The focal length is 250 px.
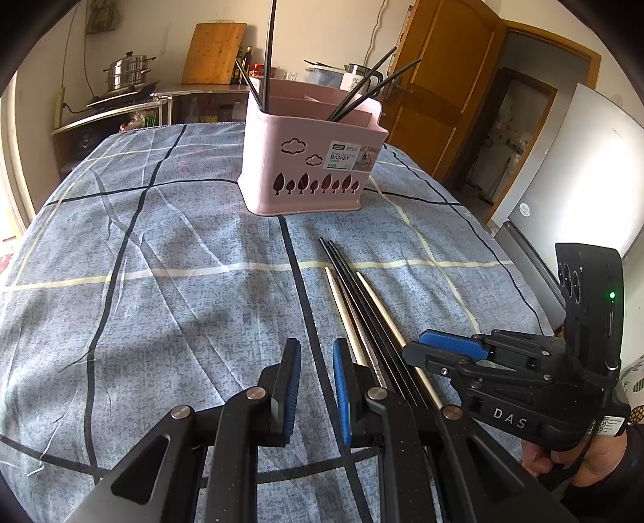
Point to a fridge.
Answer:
(571, 169)

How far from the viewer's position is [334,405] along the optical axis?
0.146m

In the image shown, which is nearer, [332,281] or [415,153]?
[332,281]

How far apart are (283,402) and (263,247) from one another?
0.557 ft

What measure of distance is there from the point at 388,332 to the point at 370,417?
0.417 feet

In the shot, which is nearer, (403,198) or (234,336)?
(234,336)

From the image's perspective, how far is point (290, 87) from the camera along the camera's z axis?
0.228 m

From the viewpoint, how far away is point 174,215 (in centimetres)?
21.9

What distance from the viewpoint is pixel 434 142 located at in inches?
55.84

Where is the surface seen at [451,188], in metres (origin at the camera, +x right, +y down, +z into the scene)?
(1.761, -1.235, 2.790)

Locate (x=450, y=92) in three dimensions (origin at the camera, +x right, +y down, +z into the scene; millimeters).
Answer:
(868, -1247, 1097)

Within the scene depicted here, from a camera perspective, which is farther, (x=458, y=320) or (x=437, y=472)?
(x=458, y=320)

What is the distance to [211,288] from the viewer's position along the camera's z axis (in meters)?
0.178

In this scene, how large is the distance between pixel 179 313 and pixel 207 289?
2.9 centimetres

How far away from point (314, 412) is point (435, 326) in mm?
136

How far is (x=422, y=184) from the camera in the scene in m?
0.442

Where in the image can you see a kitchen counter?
(160,93)

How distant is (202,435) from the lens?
6.2 cm

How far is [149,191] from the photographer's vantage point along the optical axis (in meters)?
0.238

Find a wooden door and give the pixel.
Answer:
(438,81)

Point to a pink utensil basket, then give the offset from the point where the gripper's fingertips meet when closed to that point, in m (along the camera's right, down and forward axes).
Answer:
[310, 160], offset (-0.009, -0.158, 0.100)
